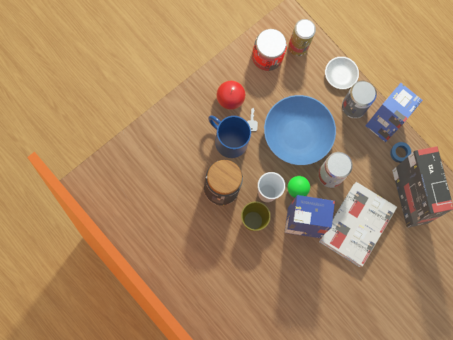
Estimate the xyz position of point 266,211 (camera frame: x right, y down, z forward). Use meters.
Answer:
(0.098, 0.101, 2.199)

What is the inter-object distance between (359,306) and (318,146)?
41.5cm

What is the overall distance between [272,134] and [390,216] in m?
0.361

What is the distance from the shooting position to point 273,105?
89.36 inches

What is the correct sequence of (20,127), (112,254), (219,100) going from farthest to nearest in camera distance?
(20,127)
(219,100)
(112,254)

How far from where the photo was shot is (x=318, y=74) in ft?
7.706

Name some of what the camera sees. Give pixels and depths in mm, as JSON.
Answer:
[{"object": "book", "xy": [358, 224], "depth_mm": 2240}, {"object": "mug", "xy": [231, 135], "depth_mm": 2296}]

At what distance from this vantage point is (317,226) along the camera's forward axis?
2.094 m

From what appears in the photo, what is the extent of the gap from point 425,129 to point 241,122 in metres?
1.274

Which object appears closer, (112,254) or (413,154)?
(112,254)

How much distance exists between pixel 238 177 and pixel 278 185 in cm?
14.2

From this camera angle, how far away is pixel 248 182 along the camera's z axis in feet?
7.468

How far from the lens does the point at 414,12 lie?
340.4 cm

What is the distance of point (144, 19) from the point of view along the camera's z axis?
3334 mm

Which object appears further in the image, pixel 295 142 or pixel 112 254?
pixel 295 142

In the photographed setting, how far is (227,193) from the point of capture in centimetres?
212.1

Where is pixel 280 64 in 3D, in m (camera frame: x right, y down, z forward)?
(0.141, -0.275, 2.336)

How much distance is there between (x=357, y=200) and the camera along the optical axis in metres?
2.253
